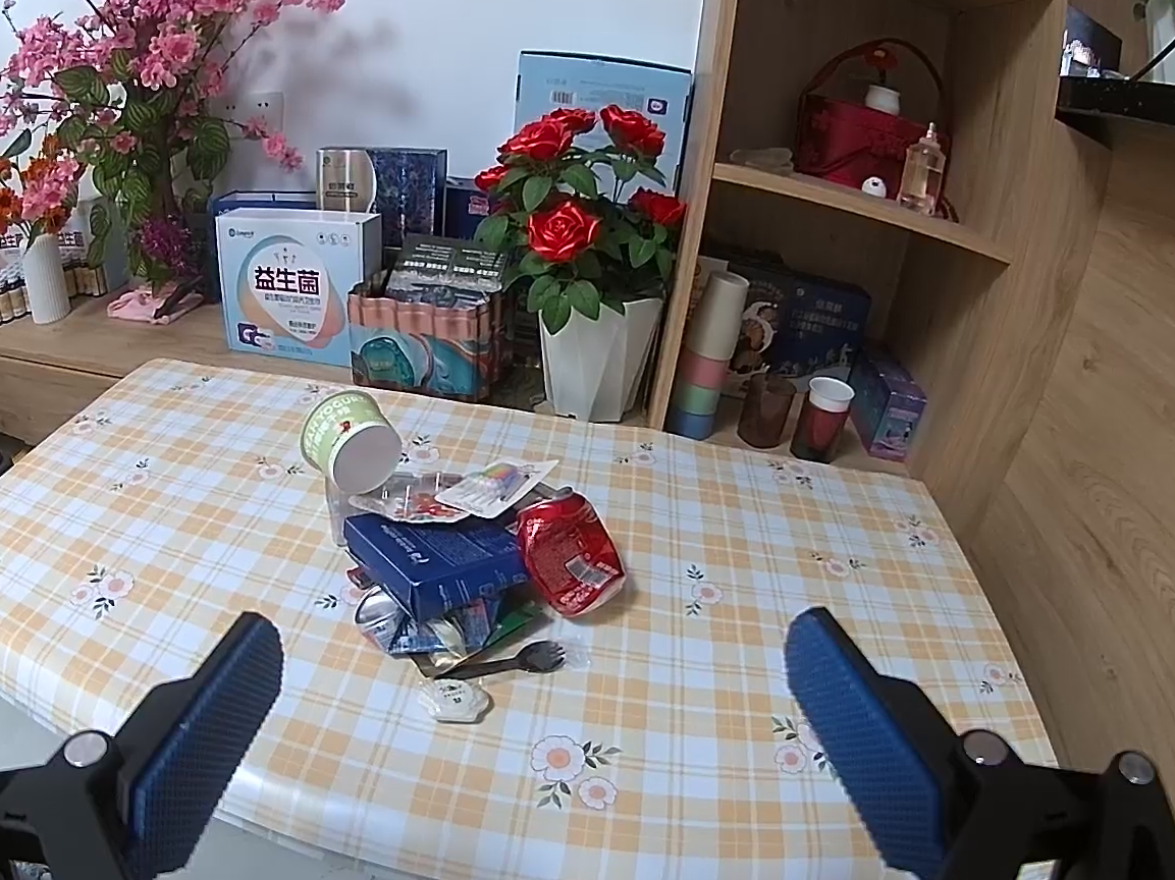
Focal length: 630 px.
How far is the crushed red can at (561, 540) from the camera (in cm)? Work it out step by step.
Real size ≈ 9.7 cm
Edges: (542, 502), (595, 607)
Size in pixels = √((595 - 542)² + (607 - 502)²) = 118 px
Depth = focal length × real size / size in pixels = 630 × 9.7 / 118 = 51.8 cm
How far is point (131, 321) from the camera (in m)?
1.070
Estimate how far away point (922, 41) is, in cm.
72.7
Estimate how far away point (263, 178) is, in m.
1.110
